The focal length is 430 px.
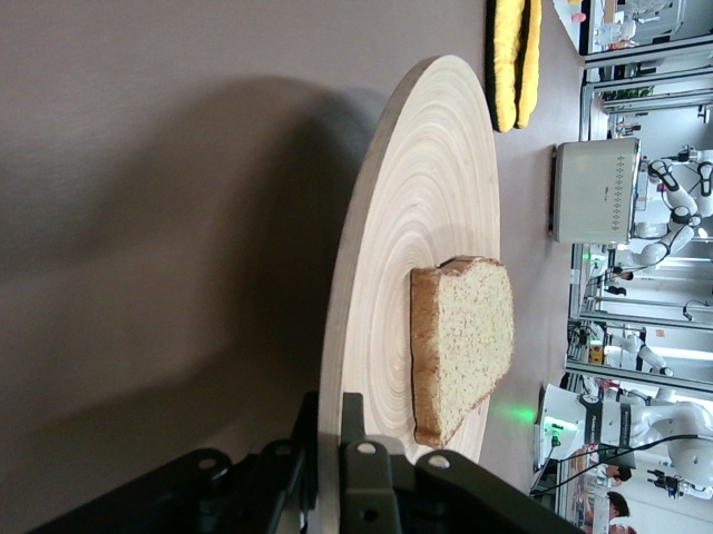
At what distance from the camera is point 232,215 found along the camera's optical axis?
0.188 meters

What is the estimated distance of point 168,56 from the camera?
0.157m

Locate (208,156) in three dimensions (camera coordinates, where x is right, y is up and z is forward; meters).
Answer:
(-0.061, 0.047, 0.175)

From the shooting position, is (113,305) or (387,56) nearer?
(113,305)

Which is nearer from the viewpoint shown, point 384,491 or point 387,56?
point 384,491

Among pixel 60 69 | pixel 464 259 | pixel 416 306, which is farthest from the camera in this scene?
pixel 464 259

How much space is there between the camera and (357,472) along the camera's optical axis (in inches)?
4.19

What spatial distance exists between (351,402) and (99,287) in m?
0.093

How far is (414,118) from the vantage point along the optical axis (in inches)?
7.70

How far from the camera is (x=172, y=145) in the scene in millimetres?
160

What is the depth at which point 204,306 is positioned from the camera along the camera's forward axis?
17.8 cm

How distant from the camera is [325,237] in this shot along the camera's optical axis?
0.818ft

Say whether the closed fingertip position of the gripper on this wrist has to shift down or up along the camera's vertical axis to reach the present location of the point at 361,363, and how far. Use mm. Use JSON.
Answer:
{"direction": "up", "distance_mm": 21}

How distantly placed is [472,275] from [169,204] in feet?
0.626

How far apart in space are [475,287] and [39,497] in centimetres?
24.0

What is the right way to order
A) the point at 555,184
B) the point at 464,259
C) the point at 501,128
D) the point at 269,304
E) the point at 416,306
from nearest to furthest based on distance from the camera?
the point at 269,304
the point at 416,306
the point at 464,259
the point at 501,128
the point at 555,184

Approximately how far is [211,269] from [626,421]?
1197 mm

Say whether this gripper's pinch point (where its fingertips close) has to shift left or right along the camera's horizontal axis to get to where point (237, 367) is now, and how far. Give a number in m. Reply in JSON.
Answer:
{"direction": "left", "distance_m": 0.045}

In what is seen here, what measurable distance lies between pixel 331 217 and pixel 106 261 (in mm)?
132

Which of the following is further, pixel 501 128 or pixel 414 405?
pixel 501 128

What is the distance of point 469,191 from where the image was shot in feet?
0.955

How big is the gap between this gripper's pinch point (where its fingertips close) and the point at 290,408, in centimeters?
7.4

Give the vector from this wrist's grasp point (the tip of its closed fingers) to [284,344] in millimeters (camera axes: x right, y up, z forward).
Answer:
(-29, 25, 60)

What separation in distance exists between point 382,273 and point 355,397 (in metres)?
0.070

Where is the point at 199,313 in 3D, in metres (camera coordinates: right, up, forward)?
(-0.066, -0.017, 0.177)

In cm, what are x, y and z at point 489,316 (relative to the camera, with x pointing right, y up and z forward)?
(9.4, -3.2, 31.2)

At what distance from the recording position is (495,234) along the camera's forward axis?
0.344m
